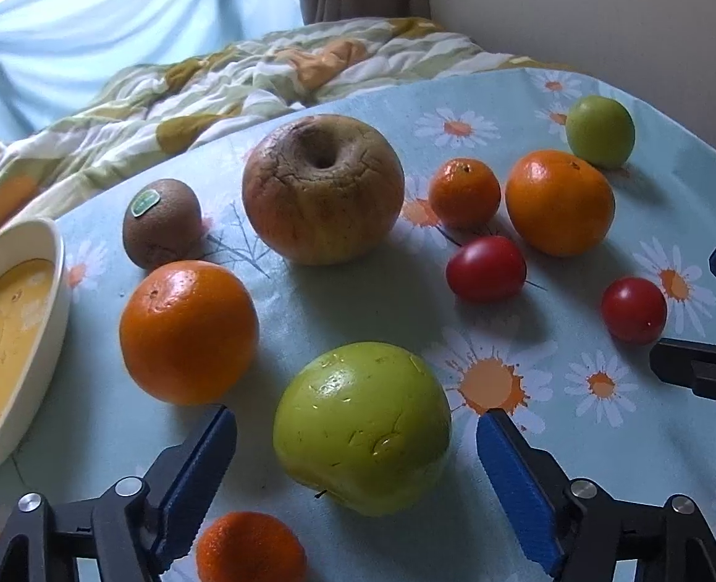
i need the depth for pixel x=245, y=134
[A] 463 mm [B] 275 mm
[B]
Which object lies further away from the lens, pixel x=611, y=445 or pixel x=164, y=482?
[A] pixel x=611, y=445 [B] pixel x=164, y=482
[A]
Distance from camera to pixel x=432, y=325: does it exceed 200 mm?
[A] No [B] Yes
[A]
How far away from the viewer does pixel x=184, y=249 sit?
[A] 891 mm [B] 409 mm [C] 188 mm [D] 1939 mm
[C]
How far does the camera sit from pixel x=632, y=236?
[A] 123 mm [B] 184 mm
[B]
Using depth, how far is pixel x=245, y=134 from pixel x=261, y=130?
13 mm
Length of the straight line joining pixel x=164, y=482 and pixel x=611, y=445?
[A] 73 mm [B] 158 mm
[B]
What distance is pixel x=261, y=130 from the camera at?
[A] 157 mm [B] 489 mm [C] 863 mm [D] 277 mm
[D]
